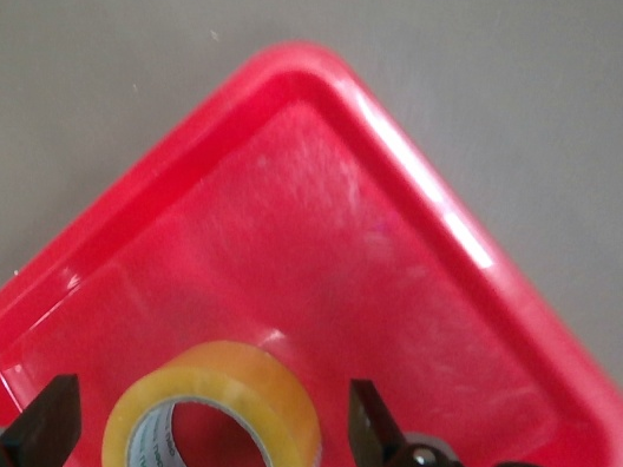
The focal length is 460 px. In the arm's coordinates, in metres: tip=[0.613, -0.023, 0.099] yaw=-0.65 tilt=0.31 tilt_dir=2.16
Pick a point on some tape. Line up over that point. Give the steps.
Tape: pixel (221, 402)
Spot straight below the gripper: (281, 321)
Offset right in the picture: about -0.014 m
Offset up in the picture: about -0.023 m
Picture right, in the arm's axes = (cos(yaw), sin(yaw)) = (cos(-0.65), sin(-0.65)) = (0.796, -0.605)
Picture up, in the arm's axes = (-sin(yaw), cos(yaw)) = (0.605, 0.796)
Move = offset right * picture right + offset up * picture up = -0.014 * (0.796, -0.605) + (-0.023) * (0.605, 0.796) = (-0.025, -0.010) m
Goal = tip + move = (0.613, -0.023) + (-0.025, -0.010) = (0.588, -0.033) m
Length of the move = sqrt((-0.025)^2 + (-0.010)^2) = 0.027 m
Lined up already (within 0.02 m)? 0.027 >= 0.02, so no
